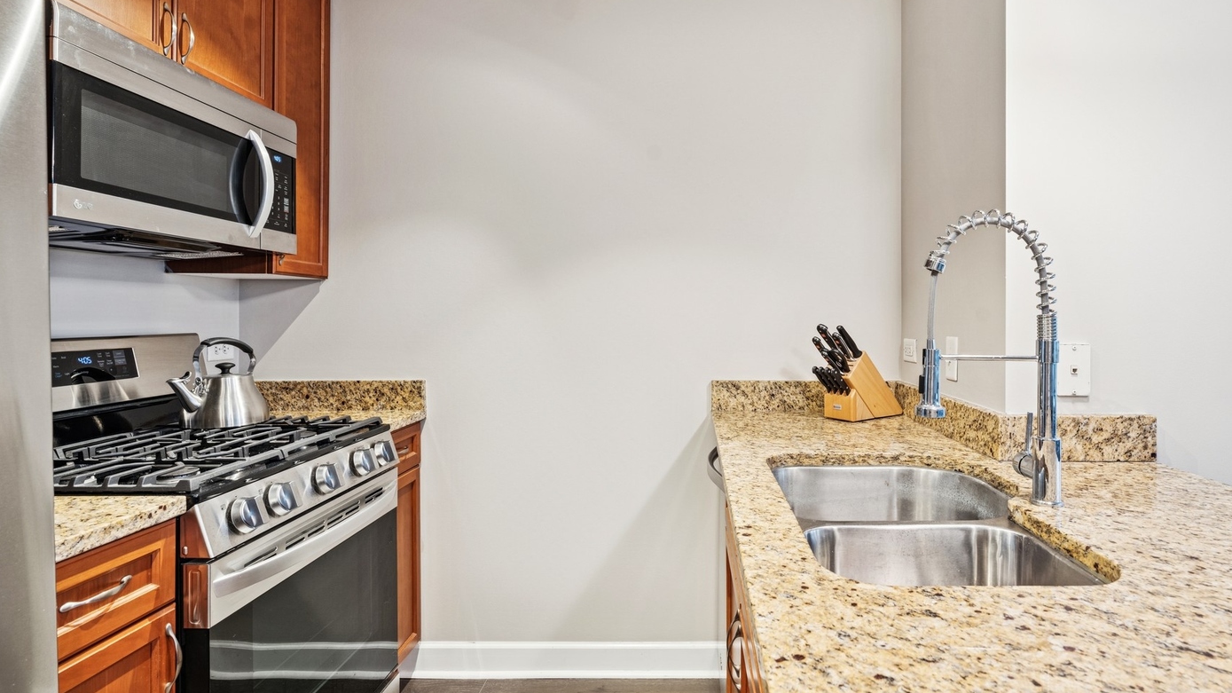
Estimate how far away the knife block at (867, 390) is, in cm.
210.3
